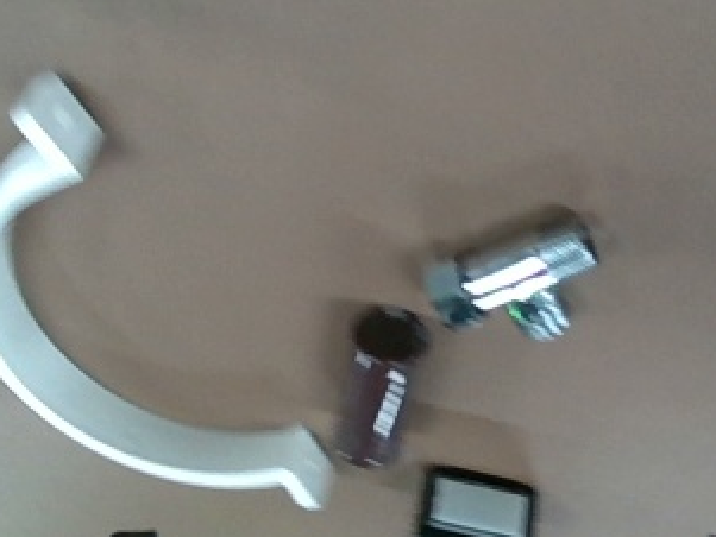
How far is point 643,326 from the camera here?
0.34 metres

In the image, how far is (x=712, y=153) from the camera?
28.8cm

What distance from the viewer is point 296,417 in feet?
1.32

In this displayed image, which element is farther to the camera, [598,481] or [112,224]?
[598,481]

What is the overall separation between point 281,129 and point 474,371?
125 mm

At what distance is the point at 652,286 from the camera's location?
32.4 centimetres

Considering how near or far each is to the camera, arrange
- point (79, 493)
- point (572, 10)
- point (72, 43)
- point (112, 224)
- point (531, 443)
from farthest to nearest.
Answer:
point (79, 493) > point (531, 443) > point (112, 224) > point (72, 43) > point (572, 10)

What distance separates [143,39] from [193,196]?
0.06m

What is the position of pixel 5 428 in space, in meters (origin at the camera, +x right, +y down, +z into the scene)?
(-0.156, 0.072, 0.441)

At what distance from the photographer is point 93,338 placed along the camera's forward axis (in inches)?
15.55

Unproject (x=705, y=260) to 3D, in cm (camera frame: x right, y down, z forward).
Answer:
(12.3, -0.3, 31.3)

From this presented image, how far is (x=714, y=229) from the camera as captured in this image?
30.5 cm

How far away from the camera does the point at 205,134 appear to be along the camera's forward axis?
323 mm

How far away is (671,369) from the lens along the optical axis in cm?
34.6

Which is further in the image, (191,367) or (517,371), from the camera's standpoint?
(191,367)

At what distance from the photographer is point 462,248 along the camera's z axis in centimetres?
33.0

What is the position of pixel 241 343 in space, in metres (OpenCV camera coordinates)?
(-0.045, 0.030, 0.381)

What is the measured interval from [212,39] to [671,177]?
6.13 inches

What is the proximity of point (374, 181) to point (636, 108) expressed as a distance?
0.09 m

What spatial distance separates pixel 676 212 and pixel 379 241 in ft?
0.35

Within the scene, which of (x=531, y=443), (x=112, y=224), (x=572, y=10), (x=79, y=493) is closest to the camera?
(x=572, y=10)

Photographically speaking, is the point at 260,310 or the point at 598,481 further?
the point at 598,481

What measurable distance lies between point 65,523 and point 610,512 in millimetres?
265
